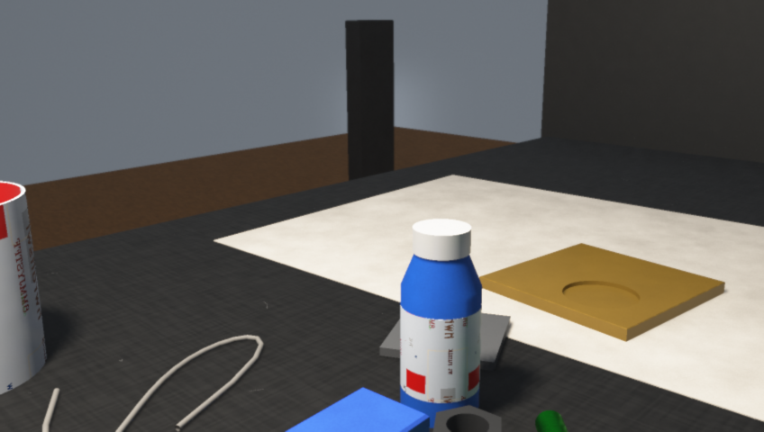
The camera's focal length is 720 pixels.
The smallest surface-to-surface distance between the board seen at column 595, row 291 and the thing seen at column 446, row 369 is 0.128 metres.
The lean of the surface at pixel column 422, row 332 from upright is 0°.
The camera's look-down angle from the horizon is 16°.
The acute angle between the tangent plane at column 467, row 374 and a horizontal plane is 90°.
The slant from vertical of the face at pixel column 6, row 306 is 1°.
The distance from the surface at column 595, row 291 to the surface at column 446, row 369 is 0.219 metres.
